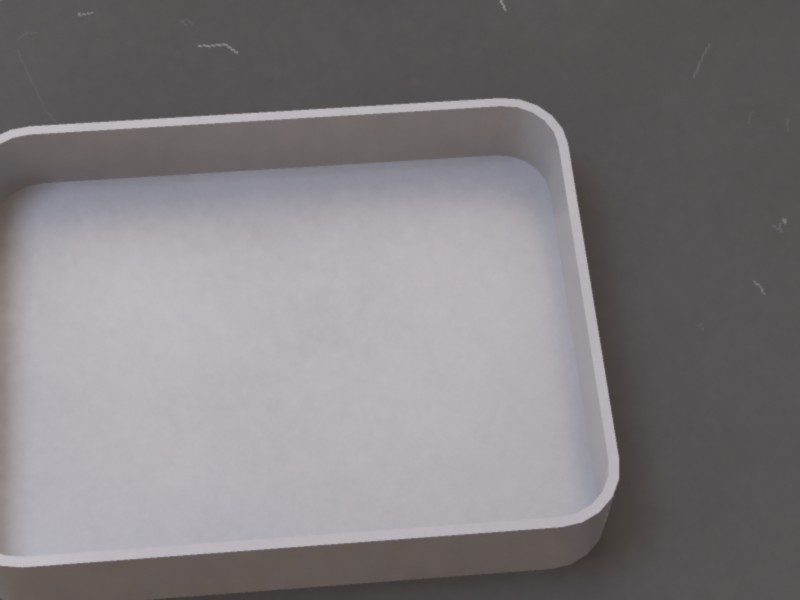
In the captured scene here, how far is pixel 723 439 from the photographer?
0.397m

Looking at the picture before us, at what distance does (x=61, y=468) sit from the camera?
0.387 m

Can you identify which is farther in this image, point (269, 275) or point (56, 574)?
point (269, 275)

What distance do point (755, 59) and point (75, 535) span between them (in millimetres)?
202

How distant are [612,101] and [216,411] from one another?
126 millimetres

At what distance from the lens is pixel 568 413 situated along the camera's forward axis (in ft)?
1.300

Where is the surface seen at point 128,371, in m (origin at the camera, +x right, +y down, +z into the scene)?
(-0.060, 0.016, 0.399)

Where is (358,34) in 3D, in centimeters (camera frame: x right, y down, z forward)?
(-1.0, -6.6, 45.0)

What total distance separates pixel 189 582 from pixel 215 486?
2.4cm

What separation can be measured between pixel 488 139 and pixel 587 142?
2.7 cm

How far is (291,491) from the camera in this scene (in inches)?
15.19

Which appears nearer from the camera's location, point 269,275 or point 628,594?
point 628,594

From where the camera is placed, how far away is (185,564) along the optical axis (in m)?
0.361

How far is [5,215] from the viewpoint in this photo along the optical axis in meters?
0.418

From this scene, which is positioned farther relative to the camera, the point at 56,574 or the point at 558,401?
the point at 558,401

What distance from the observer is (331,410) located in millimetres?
395

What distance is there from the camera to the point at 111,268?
41.2 centimetres
